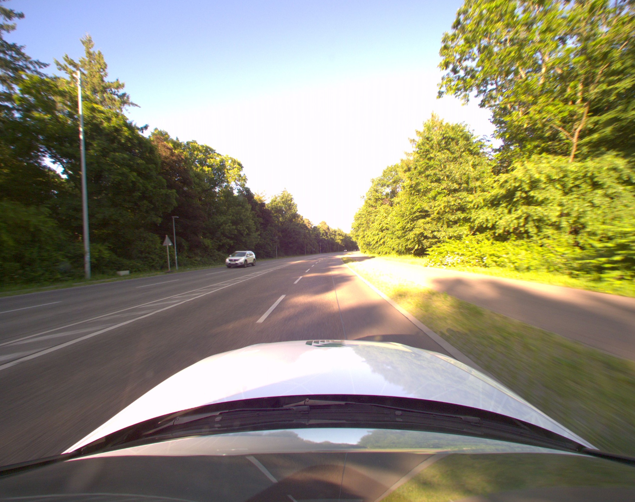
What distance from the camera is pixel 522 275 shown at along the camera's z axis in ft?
31.2

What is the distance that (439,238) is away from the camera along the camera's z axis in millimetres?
17770

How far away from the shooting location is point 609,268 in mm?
7315

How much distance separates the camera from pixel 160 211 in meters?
22.8

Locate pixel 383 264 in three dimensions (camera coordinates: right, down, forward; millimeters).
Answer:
(5778, 1395, 22340)

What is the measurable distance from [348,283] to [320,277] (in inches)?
114

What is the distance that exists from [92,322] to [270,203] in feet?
219

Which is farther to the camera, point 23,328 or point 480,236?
point 480,236

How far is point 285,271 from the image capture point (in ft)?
55.8

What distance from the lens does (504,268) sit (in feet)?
37.0

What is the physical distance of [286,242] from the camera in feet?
261

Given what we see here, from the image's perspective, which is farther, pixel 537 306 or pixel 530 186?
pixel 530 186

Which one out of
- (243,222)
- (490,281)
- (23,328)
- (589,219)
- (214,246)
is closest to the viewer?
(23,328)

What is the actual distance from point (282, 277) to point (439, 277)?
27.3 ft

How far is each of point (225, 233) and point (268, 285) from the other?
91.8 ft

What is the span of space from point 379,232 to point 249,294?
35.1 m

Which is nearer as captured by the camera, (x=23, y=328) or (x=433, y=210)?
(x=23, y=328)

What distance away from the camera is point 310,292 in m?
8.53

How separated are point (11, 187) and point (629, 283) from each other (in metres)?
31.9

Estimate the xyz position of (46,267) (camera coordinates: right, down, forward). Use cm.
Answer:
(-1610, 103, 1388)

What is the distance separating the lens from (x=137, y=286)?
11.2 metres

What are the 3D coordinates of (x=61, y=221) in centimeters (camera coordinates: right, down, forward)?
(-1957, -210, 1787)

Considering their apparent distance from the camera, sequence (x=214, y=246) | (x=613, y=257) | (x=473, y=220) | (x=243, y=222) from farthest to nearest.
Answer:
(x=243, y=222)
(x=214, y=246)
(x=473, y=220)
(x=613, y=257)
